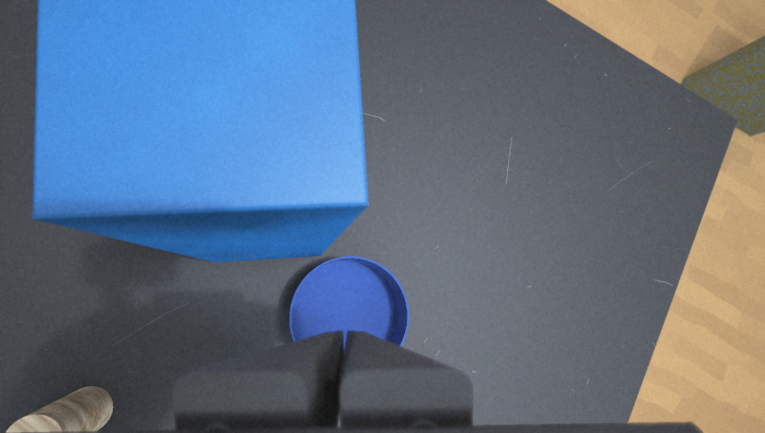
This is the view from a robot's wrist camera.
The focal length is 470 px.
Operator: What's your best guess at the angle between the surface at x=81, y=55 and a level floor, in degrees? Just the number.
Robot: 0
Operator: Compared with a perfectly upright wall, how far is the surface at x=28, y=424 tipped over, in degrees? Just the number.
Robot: 90
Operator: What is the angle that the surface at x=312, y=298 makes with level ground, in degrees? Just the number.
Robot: 0
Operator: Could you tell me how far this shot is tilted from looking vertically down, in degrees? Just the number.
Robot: 13
